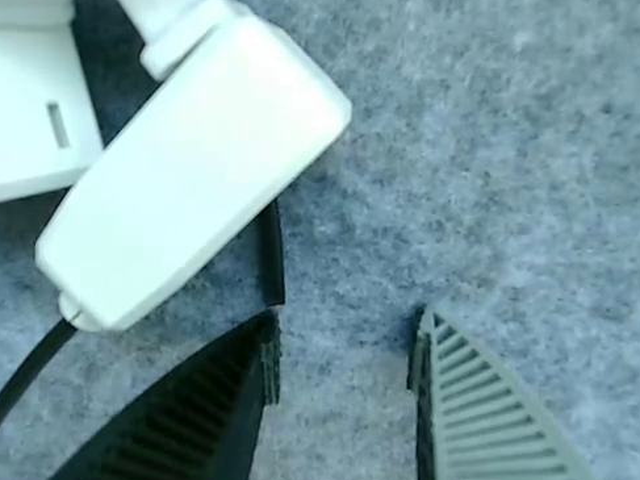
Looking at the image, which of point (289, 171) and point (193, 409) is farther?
point (193, 409)

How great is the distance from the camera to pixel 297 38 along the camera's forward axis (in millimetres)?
101

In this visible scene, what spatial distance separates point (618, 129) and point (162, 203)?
0.260 ft

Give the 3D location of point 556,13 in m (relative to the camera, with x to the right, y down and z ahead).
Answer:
(0.039, -0.037, 0.100)

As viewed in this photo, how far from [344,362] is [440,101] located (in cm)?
5.4

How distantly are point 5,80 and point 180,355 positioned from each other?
62mm

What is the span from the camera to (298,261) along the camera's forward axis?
0.113m

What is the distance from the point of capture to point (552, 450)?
83 mm

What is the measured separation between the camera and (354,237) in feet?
0.366

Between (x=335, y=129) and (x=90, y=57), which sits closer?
(x=335, y=129)

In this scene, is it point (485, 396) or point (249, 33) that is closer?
point (249, 33)

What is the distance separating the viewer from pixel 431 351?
104 mm

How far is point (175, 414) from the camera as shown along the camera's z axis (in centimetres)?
9.5

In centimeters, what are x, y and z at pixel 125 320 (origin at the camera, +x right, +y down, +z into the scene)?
(-2.8, 1.1, 8.4)

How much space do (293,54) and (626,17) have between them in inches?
2.47

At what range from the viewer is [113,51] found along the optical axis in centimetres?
10.3

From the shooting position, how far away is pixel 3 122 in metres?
0.079

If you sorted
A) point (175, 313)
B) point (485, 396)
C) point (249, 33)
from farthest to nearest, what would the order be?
1. point (175, 313)
2. point (485, 396)
3. point (249, 33)

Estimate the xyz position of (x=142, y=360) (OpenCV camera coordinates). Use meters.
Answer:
(-0.036, 0.025, 0.120)

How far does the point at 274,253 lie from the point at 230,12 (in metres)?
0.049

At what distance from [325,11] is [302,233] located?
1.53 inches

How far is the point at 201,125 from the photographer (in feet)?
0.240

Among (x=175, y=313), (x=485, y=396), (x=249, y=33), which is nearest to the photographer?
(x=249, y=33)
